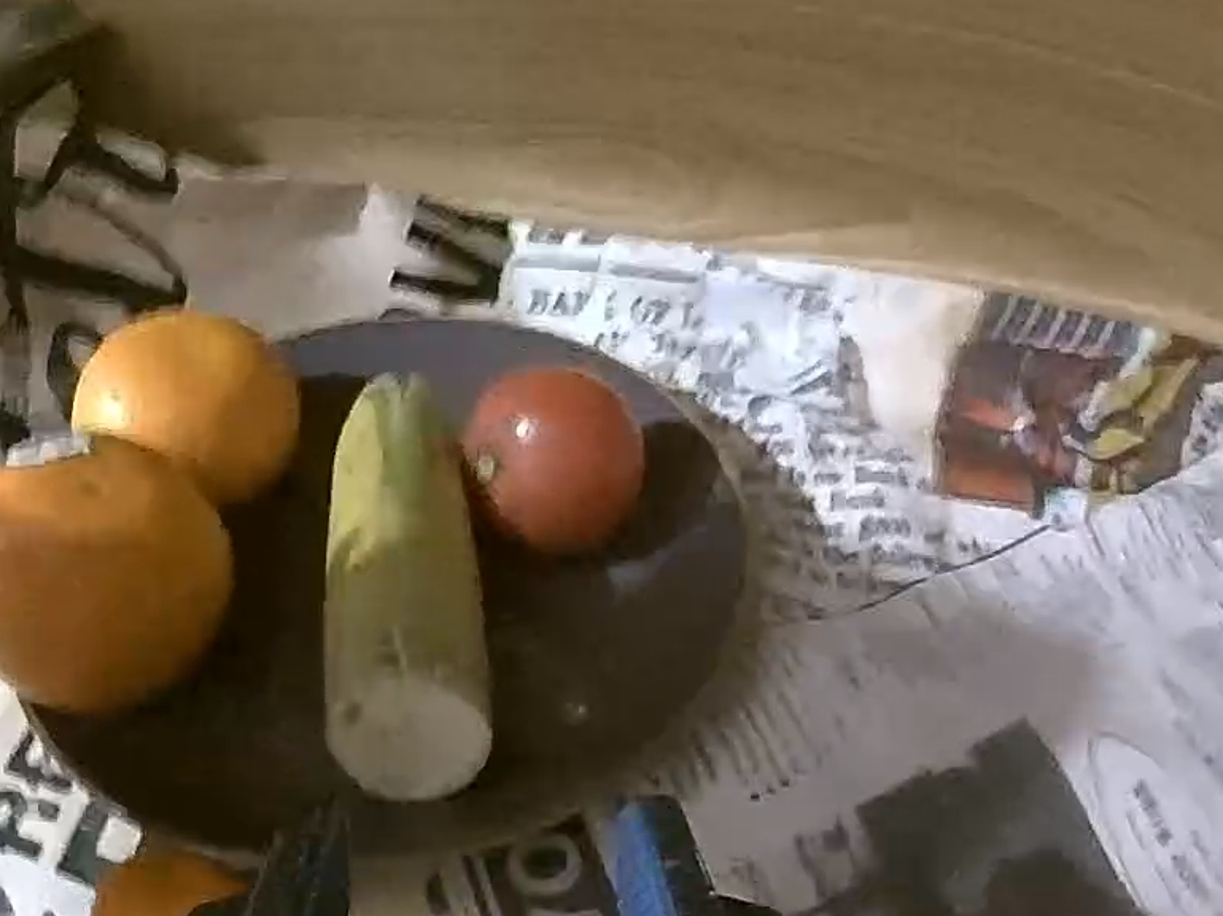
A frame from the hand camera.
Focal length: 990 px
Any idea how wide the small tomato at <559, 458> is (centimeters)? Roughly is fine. Maybe 4 cm.
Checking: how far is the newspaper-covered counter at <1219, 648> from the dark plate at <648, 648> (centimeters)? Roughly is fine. It's about 18 cm.
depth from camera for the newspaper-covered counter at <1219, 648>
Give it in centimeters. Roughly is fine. I'd estimate 23 cm.
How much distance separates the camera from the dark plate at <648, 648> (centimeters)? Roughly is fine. Roughly 23 cm from the viewpoint.
